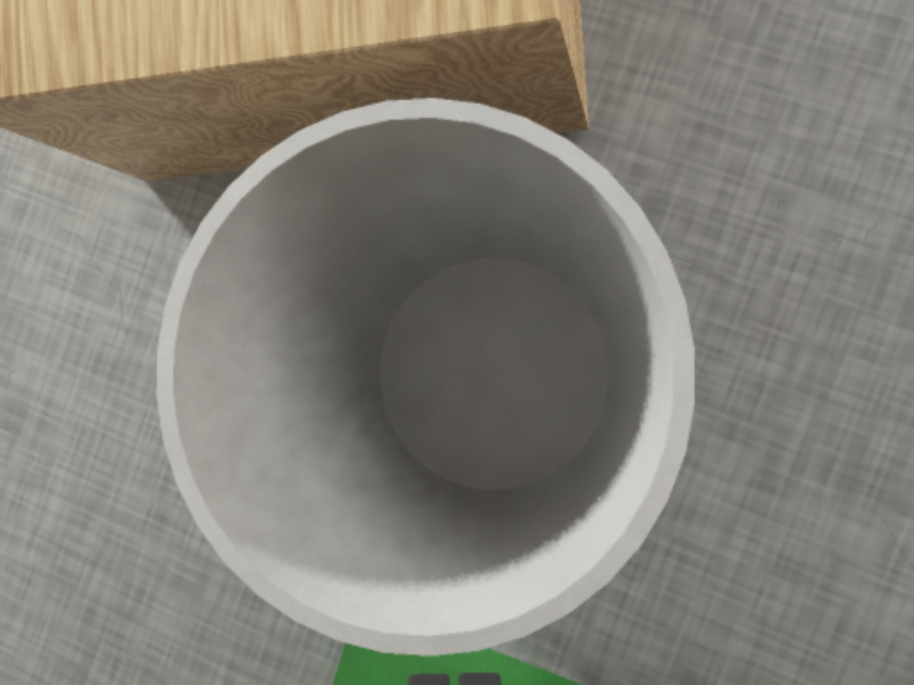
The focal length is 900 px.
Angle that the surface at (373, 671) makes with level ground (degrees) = 0
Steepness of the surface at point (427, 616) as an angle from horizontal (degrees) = 80
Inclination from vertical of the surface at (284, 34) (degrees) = 90
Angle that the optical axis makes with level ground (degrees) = 78
